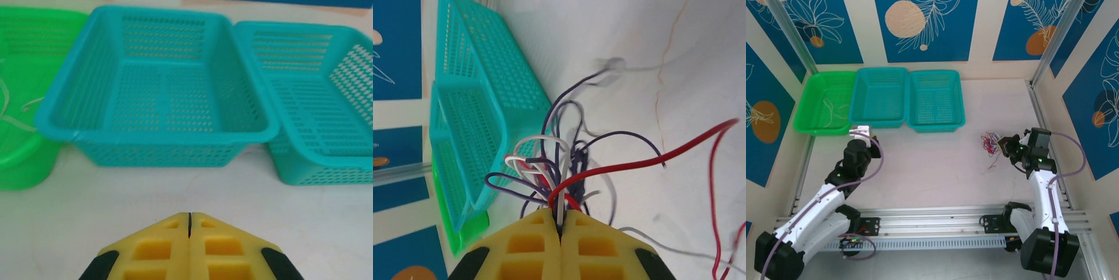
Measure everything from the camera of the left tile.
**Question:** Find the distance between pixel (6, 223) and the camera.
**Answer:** Around 0.264 m.

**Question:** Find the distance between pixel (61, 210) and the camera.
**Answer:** Around 0.279 m.

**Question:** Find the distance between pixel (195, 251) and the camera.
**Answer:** Around 0.063 m.

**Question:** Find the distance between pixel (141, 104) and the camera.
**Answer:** Around 0.411 m.

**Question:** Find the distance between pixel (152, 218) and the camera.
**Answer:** Around 0.280 m.

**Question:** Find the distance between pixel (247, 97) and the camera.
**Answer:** Around 0.317 m.

